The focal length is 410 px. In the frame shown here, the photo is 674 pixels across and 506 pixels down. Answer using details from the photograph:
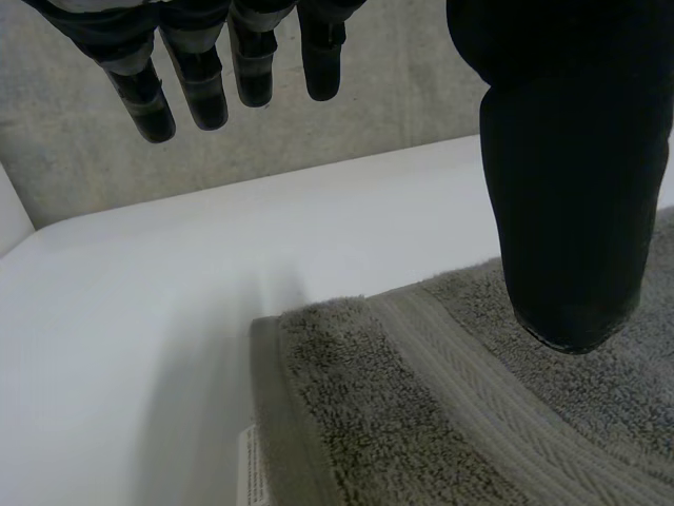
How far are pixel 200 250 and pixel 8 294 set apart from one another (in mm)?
179

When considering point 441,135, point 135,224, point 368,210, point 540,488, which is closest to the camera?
point 540,488

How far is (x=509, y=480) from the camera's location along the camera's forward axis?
14.3 cm

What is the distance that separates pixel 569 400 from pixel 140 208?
0.569 metres

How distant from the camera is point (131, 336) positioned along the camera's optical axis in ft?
0.915

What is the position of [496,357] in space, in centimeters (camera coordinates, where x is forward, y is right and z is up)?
(20.1, 7.7, -5.0)

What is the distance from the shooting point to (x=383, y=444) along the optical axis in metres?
0.164

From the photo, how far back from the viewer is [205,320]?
28.1 cm

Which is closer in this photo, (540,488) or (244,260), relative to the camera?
(540,488)

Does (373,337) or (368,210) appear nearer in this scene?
(373,337)

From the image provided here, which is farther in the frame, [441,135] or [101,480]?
[441,135]

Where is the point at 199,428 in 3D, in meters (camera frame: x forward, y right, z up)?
(0.191, -0.064, -0.080)

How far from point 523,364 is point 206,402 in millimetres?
156

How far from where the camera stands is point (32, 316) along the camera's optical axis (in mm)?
331

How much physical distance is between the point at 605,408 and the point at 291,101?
550 mm

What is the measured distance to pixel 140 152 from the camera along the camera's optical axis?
22.87 inches

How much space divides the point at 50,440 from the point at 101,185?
472 millimetres

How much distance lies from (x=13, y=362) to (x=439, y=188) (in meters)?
0.408

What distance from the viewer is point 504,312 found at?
0.767 ft

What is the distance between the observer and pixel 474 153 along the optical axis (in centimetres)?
57.9

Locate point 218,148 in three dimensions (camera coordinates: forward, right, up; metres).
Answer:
(0.602, -0.174, 0.158)

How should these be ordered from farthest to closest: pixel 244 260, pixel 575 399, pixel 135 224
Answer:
1. pixel 135 224
2. pixel 244 260
3. pixel 575 399

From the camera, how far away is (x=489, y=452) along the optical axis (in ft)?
0.506
